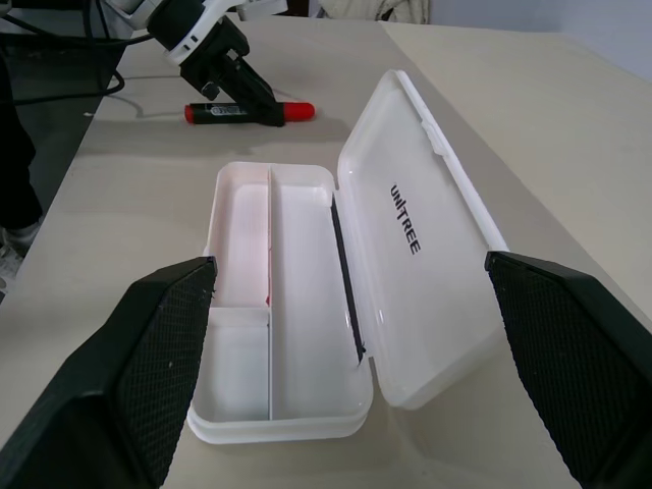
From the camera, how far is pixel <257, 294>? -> 24.8 cm
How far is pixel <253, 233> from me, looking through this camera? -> 28.5 cm
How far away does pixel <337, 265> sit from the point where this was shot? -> 27.3 cm
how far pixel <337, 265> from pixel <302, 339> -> 6.4 cm
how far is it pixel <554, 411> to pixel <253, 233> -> 23.4 cm
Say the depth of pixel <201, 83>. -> 33.7 cm
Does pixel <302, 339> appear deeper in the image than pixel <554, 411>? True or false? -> true
